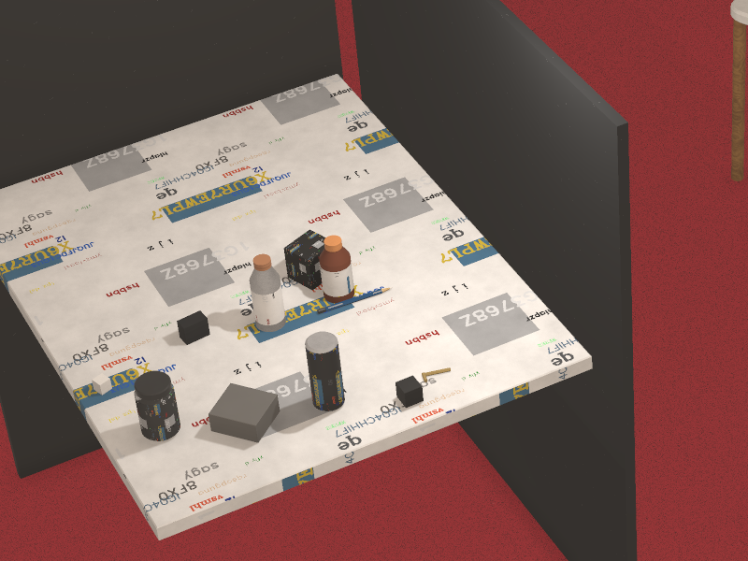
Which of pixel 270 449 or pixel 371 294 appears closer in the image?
pixel 270 449

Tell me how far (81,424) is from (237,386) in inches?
40.66

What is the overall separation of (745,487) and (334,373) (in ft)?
3.85

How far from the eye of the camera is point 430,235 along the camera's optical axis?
4.24 metres

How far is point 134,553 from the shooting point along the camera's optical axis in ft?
15.34

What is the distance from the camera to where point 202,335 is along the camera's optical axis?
406.8 cm

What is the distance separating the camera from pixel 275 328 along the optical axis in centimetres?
406.6

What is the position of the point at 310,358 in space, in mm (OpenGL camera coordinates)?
(-101, -125, -3831)

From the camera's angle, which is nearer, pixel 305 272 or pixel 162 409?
pixel 162 409

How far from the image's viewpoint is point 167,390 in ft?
12.54

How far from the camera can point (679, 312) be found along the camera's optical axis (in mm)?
5103

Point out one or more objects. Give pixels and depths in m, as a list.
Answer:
- can [324,371]: 3.839 m
- block [102,383]: 3.967 m

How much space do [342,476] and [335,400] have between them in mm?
935

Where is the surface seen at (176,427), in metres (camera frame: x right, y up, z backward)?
(-0.320, -0.239, -3.873)

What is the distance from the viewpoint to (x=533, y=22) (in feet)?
19.76

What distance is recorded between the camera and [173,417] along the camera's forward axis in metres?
3.86

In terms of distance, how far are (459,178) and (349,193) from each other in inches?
8.17
